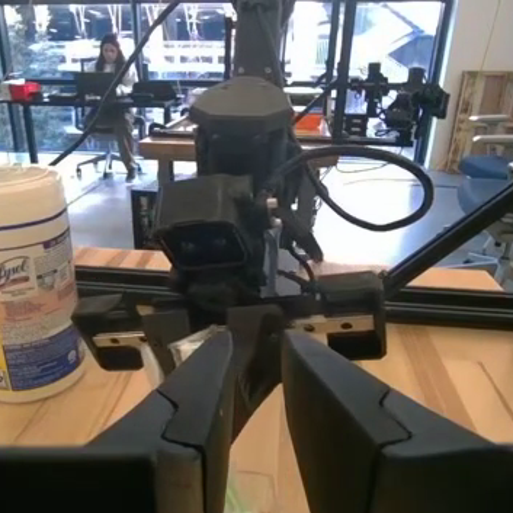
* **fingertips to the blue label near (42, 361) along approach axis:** 29.4 centimetres.
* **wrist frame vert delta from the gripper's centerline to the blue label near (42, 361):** Down by 18.3 centimetres.
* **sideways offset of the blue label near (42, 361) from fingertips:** Left by 17.9 centimetres.
